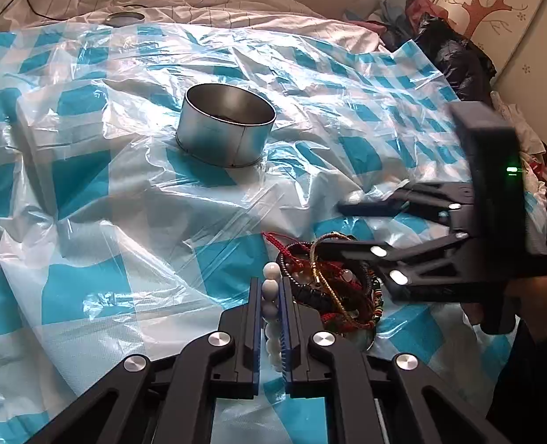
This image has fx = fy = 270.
<question>What depth does the camera see the open metal tin @ [226, 129] at?</question>
<answer>Estimated at 0.229 m.</answer>
<question>The surface at [190, 321] is how far from the camera?</question>
<answer>Looks like 0.145 m.</answer>
<question>Can you tell how far the crinkled blue-and-white checked plastic sheet @ [82, 194] is from the camera?</question>
<answer>Around 0.180 m.</answer>
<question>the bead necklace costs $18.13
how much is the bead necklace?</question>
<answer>$18.13</answer>
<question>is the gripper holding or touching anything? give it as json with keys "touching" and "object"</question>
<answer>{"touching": true, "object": "beaded jewellery"}</answer>
<question>Which one's nearer, the black bag @ [452, 57] or the point @ [126, 18]?</question>
<answer>I'd say the point @ [126, 18].</answer>
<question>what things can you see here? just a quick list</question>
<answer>metal tin, pile of beaded jewellery, checked plastic sheet, black gripper, dark bag</answer>
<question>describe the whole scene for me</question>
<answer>a surface is covered with a shiny, crinkled blue-and-white checked plastic sheet, with an open silver tin standing on it. closer in, black gripper fingers are at a tangled pile of beaded jewellery in red, black, gold and white. there's a dark bag and some pale fabric towards the back.</answer>
